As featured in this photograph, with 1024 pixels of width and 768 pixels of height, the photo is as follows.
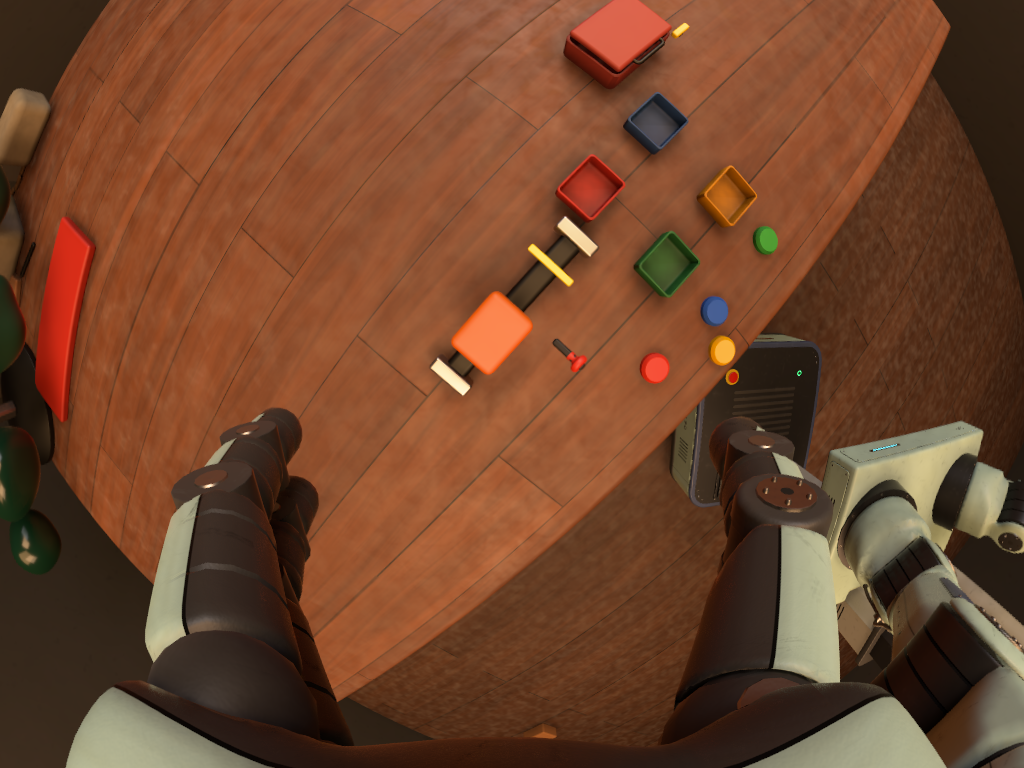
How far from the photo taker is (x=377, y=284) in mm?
520

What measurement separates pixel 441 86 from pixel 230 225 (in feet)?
1.222

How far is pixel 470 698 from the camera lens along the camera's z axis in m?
1.814

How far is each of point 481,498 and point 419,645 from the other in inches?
14.92

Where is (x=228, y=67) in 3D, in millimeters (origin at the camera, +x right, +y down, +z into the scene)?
(-470, -525, 421)

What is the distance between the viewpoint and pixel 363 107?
0.457m

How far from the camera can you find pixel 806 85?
431 mm

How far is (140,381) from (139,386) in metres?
0.012

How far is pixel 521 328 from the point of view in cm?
43.7

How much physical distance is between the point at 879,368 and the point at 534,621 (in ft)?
6.500

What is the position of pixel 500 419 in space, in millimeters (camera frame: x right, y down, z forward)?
(-16, 49, 566)

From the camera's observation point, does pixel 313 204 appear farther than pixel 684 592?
No

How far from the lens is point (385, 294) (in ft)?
1.717

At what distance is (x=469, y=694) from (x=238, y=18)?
2.738 meters

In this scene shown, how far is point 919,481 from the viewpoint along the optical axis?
1.590 feet

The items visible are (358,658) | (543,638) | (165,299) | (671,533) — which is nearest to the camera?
(165,299)

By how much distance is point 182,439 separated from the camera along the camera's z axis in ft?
1.895

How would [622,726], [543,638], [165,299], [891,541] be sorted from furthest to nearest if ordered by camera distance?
[622,726] > [543,638] > [165,299] > [891,541]

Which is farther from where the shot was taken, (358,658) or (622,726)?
(622,726)

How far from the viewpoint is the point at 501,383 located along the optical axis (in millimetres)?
553

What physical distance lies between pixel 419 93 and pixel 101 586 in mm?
2551

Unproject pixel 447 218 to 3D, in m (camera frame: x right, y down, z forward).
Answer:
(-0.084, -0.214, 0.500)

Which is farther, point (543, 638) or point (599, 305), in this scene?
point (543, 638)
